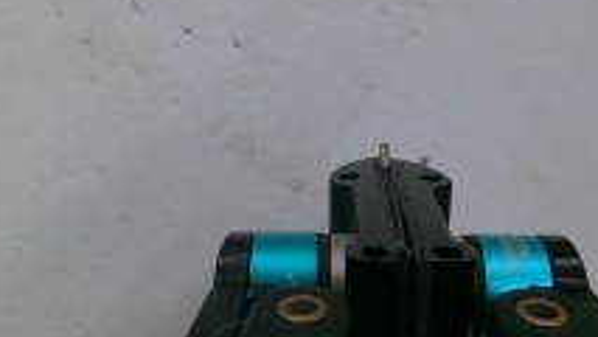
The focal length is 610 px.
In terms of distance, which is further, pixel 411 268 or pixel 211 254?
pixel 211 254

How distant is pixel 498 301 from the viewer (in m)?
0.073

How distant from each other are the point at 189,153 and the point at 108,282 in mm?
38

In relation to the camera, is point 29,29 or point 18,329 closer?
point 18,329

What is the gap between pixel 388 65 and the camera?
0.586 ft

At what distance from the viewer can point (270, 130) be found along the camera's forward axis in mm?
166

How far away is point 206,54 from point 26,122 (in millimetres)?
50

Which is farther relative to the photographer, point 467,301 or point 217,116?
point 217,116

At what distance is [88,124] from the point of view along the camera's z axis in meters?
0.160

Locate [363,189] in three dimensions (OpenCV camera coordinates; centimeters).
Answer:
(1.2, 0.4, 10.8)

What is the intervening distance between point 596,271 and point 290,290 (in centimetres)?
11.7

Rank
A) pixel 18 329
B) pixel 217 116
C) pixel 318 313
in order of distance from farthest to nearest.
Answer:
pixel 217 116, pixel 18 329, pixel 318 313

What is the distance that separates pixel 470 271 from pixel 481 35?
12.5 centimetres

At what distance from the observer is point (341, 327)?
6.9 centimetres

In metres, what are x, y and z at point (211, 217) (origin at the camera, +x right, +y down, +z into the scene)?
(-0.022, 0.012, 0.154)

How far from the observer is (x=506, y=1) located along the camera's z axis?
0.637ft

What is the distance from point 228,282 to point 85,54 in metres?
0.104

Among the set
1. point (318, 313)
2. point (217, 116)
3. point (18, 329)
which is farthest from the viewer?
point (217, 116)

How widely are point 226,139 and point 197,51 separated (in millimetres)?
28

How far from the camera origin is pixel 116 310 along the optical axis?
142mm

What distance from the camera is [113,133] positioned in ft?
0.526

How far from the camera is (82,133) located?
159mm

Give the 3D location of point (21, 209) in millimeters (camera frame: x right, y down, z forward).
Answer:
(-67, 10, 149)
